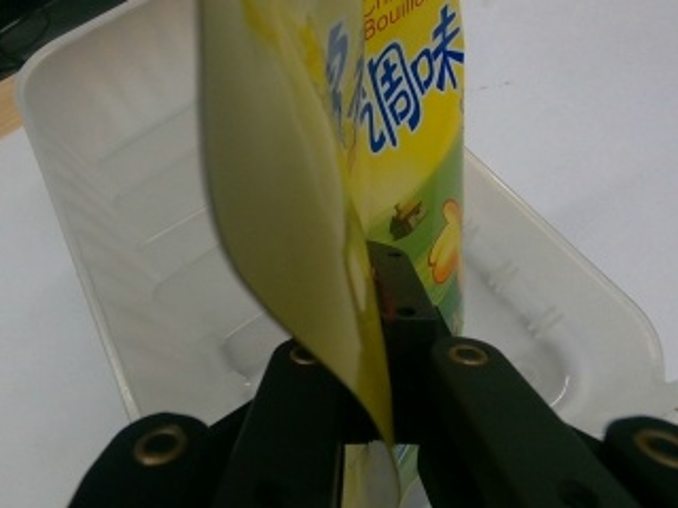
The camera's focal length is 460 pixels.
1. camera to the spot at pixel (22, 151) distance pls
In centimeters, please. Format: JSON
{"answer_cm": 29.5}
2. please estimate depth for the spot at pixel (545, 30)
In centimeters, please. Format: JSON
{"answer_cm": 27.8}
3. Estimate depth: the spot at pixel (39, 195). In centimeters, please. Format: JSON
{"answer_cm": 27.6}
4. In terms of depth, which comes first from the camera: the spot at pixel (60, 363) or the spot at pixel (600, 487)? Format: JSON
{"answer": "spot at pixel (600, 487)"}
